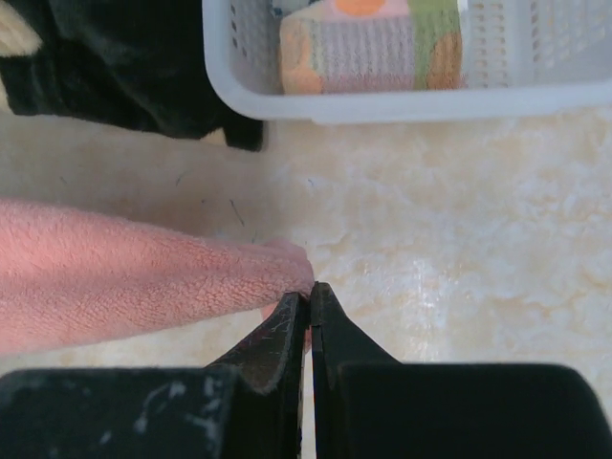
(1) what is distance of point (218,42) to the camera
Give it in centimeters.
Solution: 24.3 centimeters
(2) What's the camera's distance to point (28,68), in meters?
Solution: 0.270 meters
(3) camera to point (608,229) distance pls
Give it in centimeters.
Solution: 32.2 centimeters
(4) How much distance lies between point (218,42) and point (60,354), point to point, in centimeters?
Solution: 28.4 centimeters
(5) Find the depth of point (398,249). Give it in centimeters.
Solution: 33.4 centimeters
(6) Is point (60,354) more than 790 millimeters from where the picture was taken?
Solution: nope
